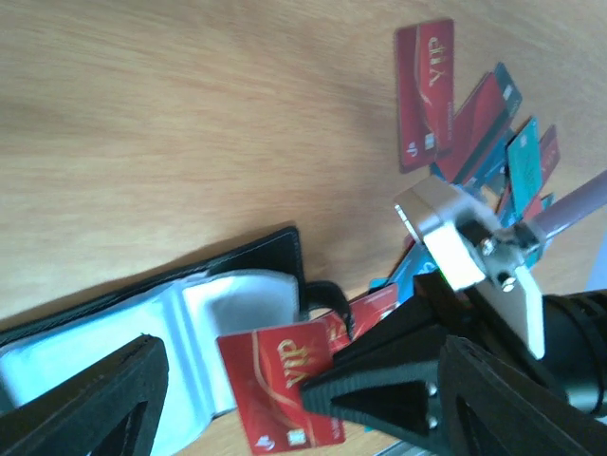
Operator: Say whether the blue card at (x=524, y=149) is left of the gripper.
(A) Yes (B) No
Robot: B
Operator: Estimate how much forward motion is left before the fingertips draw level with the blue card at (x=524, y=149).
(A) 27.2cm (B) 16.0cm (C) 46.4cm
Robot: A
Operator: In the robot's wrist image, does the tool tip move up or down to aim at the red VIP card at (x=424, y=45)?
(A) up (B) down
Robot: A
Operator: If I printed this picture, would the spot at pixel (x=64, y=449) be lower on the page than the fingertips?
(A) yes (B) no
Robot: A
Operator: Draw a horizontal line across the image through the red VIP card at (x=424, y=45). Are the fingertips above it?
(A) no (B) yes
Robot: A
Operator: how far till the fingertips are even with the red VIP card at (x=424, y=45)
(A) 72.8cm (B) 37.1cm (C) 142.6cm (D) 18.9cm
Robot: D
